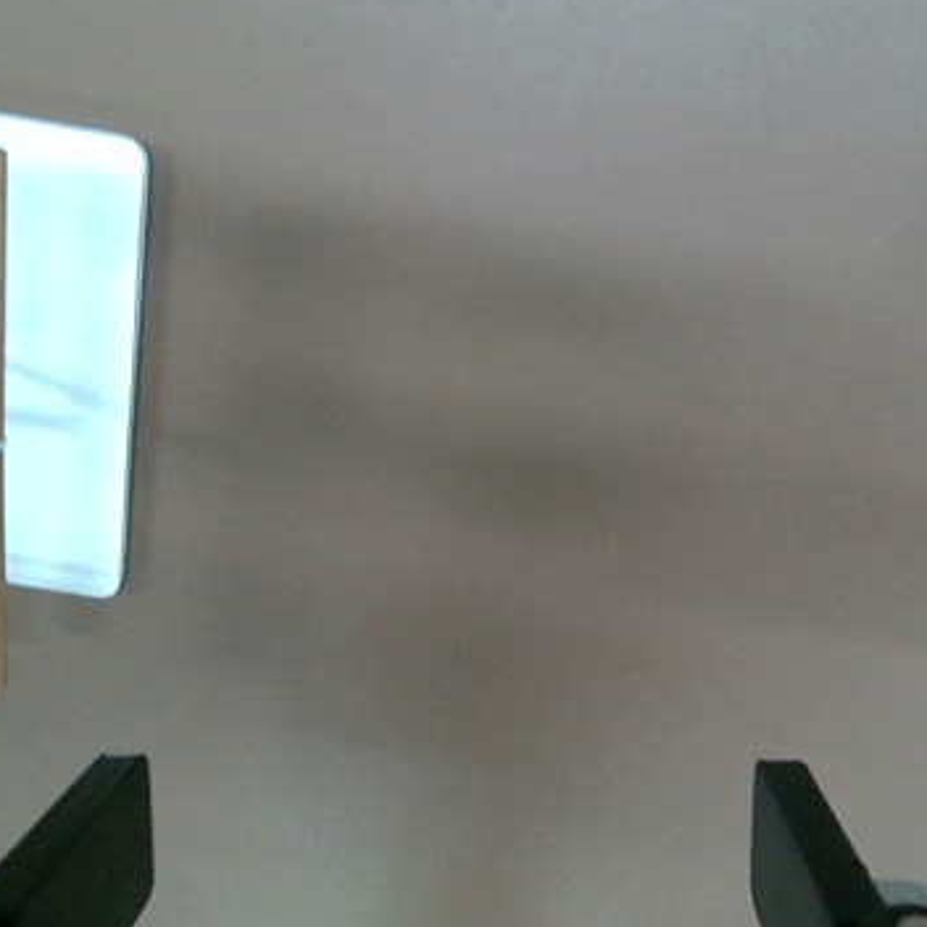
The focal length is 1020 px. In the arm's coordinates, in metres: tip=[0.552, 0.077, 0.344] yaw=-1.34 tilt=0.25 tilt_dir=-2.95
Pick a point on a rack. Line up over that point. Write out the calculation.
Rack: at (27, 372)
Spot straight below the gripper: (506, 284)
Error right in the image ≈ -0.234 m
Error up in the image ≈ -0.038 m
Image right, in the arm's axes = (cos(yaw), sin(yaw)) = (cos(-1.34), sin(-1.34)) = (0.229, -0.973)
Image up, in the arm's axes = (-sin(yaw), cos(yaw)) = (0.973, 0.229)
Move = error right × image right + error up × image up = -0.234 × (0.229, -0.973) + (-0.038) × (0.973, 0.229) = (-0.091, 0.219) m
Goal = tip + move = (0.552, 0.077) + (-0.091, 0.219) = (0.461, 0.296) m
Distance to move = √((-0.091)² + 0.219²) = 0.237 m
Already lined up (within 0.02 m)? 0.237 ≥ 0.02, so no
